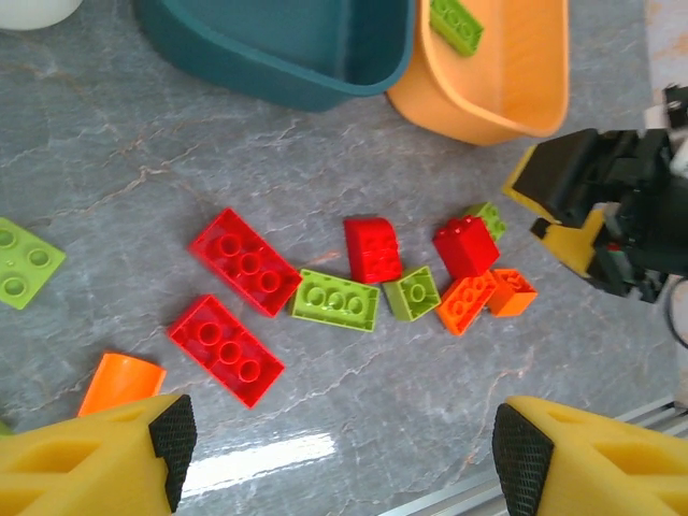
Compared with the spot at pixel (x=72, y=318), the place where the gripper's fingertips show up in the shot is lower.
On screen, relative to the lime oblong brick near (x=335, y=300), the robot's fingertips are lower.
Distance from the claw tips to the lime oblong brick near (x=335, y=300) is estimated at 19.8 centimetres.
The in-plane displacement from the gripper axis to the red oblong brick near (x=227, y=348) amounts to 6.6 centimetres left and 7.8 centimetres down.
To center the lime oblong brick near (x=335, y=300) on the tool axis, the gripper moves 0.6 centimetres left and 8.0 centimetres down.
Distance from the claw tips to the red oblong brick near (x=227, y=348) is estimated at 16.0 centimetres.
